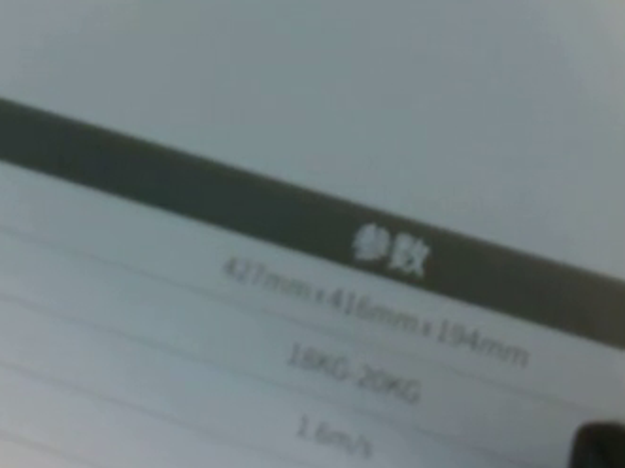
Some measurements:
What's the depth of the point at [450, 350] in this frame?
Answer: 14.0 centimeters
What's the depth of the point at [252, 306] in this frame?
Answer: 14.3 centimeters
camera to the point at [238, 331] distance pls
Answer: 14.3 centimeters
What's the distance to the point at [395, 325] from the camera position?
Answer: 14.1 centimeters
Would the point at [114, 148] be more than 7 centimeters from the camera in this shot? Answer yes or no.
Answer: yes
